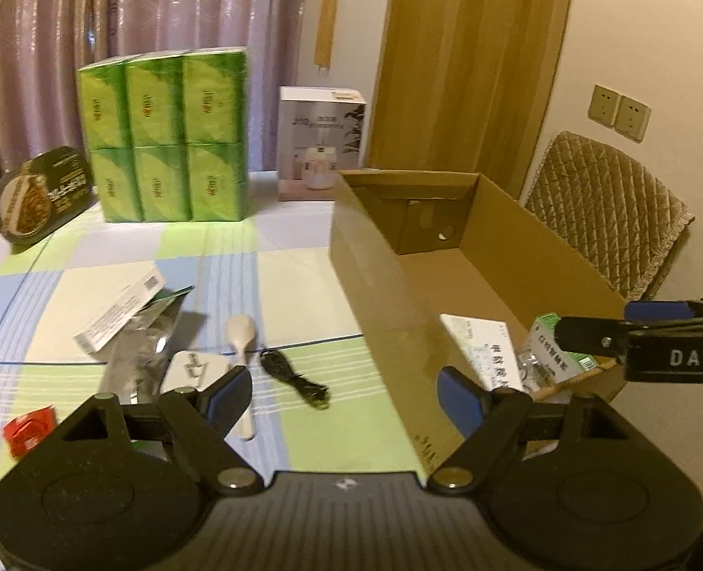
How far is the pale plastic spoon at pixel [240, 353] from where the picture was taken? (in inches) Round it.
13 inches.
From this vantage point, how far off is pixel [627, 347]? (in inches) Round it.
5 inches.
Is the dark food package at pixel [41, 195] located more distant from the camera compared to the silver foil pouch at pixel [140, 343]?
Yes.
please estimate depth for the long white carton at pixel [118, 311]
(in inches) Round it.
13 inches.
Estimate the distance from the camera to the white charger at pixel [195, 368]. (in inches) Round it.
12 inches.
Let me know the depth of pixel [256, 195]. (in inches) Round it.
25 inches.
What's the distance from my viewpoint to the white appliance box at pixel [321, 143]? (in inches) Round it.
22 inches.
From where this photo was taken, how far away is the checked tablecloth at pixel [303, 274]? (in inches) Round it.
19 inches.
